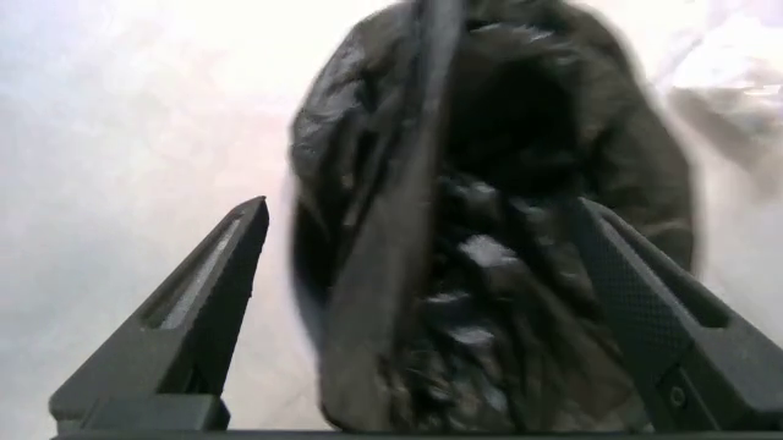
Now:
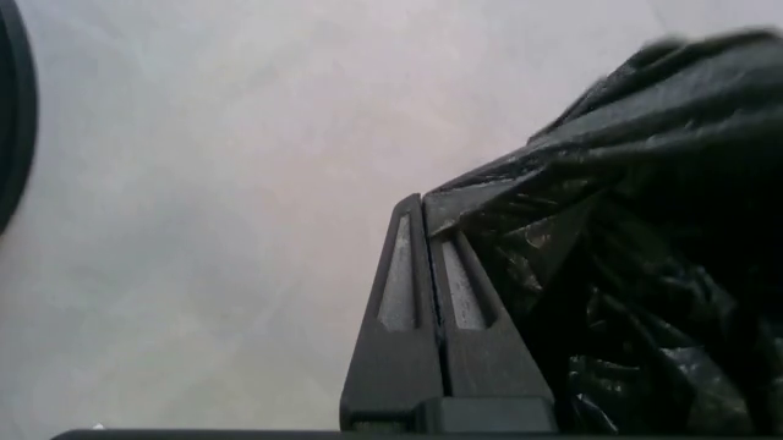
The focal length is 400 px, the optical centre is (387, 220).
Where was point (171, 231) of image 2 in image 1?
[94, 261]
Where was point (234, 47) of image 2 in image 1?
[118, 78]
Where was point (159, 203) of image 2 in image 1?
[77, 237]
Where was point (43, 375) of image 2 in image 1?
out of view
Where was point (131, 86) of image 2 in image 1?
[23, 130]
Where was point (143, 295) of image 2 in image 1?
[79, 325]
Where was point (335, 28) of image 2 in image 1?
[211, 46]
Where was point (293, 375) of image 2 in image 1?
[236, 370]
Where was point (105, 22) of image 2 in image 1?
out of view
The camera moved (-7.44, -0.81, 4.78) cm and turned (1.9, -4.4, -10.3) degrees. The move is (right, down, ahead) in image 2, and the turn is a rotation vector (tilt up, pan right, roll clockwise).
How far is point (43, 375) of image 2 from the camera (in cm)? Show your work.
In image 1: out of view, so can't triangulate
Estimated depth ≈ 48.2 cm
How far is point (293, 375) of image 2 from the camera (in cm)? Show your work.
In image 1: (236, 370)
Lens distortion: small
With the camera's turn undone = (236, 370) rotated by (-1.9, 4.4, 10.3) degrees = (244, 354)
Shift in x = 244 − 293 = -49 px
Pixels from centre = 244 − 387 = -143 px
Depth = (focal length × move right − pixels from centre × move ahead) / shift = (400 × (-7.44) − (-143) × 4.78) / (-49) = (-2976 − (-683.54)) / (-49) = -2292.46 / (-49) = 46.8 cm
